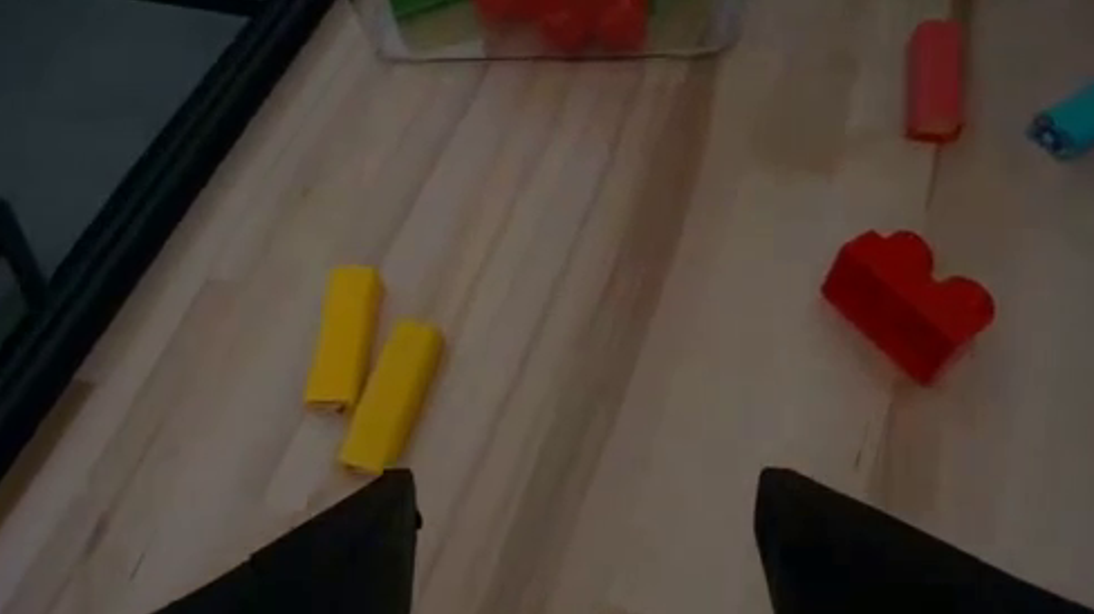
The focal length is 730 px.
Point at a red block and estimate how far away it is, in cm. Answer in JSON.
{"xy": [922, 317], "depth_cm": 29.6}
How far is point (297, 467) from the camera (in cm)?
33.4
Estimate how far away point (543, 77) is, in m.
0.43
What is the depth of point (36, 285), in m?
1.52
